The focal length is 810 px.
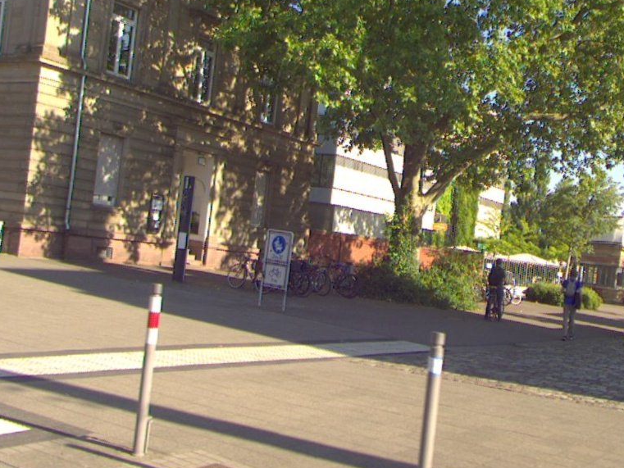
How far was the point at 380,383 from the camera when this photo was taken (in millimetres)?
9560

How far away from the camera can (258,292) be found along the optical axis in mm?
21873

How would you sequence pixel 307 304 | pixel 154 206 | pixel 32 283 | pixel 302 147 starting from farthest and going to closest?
pixel 302 147 → pixel 154 206 → pixel 307 304 → pixel 32 283

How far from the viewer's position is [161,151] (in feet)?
88.1

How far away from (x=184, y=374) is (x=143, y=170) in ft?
60.0

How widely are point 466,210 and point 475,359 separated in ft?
210

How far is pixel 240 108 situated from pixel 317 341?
58.1ft

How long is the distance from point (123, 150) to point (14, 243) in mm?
4548

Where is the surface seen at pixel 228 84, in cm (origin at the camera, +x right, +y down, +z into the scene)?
(-294, -512, 2933)

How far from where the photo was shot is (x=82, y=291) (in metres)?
16.7

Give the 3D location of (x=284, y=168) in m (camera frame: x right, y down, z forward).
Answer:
(-1.02, -2.47, 32.02)

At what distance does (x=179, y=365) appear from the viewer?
950 centimetres

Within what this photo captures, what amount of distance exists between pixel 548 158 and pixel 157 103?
18.0 metres

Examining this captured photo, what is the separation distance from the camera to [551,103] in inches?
1335

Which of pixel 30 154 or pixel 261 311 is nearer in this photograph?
pixel 261 311

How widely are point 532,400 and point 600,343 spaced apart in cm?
1238

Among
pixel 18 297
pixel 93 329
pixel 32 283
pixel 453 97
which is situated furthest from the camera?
pixel 453 97

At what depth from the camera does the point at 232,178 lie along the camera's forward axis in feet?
97.4

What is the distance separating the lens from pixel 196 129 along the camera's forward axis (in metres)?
27.8

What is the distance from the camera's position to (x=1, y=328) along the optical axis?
422 inches

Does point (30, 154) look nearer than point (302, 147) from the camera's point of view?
Yes

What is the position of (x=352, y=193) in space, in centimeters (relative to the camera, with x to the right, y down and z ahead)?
(316, -287, 6112)

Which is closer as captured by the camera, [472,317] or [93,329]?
[93,329]
